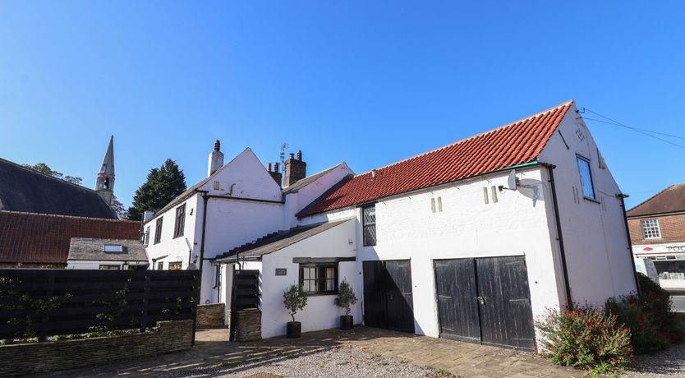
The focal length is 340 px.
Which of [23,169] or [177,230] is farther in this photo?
[23,169]

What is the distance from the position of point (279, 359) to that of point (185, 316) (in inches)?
128

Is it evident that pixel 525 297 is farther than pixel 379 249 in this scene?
No

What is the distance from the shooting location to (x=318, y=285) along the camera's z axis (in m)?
13.1

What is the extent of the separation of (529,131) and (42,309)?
49.1 feet

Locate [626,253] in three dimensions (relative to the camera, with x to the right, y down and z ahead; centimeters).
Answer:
(1040, 236, 1228)

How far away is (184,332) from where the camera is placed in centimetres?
970

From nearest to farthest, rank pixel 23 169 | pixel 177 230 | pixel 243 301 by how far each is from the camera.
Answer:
pixel 243 301
pixel 177 230
pixel 23 169

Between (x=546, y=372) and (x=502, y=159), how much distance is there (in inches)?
233

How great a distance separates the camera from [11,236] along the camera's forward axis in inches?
950

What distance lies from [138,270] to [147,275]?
31 cm

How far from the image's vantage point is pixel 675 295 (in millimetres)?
24609

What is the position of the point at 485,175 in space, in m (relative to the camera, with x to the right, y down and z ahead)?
(4.37, -0.41, 10.22)

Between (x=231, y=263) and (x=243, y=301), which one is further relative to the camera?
(x=231, y=263)

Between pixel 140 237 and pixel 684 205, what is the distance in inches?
1864

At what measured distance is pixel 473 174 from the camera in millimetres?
10469

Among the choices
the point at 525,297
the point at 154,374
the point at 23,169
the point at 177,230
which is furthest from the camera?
the point at 23,169

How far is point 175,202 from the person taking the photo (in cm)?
2008

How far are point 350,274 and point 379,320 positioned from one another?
214cm

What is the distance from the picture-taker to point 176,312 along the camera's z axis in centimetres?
979

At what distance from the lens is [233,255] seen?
15539 millimetres

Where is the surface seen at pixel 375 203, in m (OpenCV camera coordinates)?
(1.38, 0.59, 13.85)

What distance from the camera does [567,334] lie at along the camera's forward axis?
298 inches
